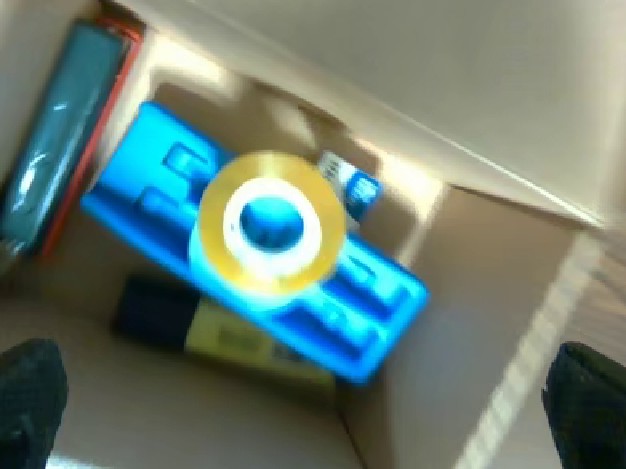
Query: Current distance from fingertips to the tape roll (cm)? Just the number.
Result: 10.5
